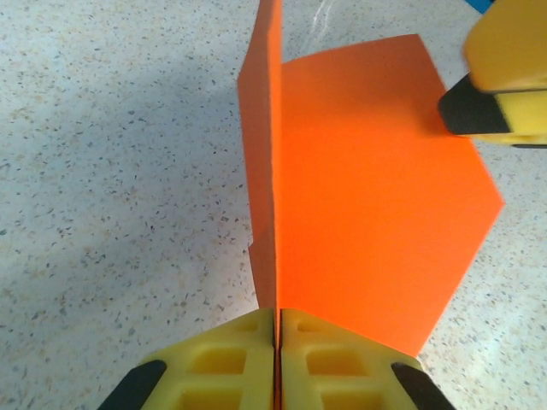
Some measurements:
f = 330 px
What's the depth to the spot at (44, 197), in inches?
approximately 7.6 in
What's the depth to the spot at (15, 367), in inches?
approximately 6.1 in
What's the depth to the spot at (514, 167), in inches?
approximately 12.6 in
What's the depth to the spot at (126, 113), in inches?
approximately 9.4 in
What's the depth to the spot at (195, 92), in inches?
approximately 10.3 in
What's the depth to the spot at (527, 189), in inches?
approximately 12.1 in
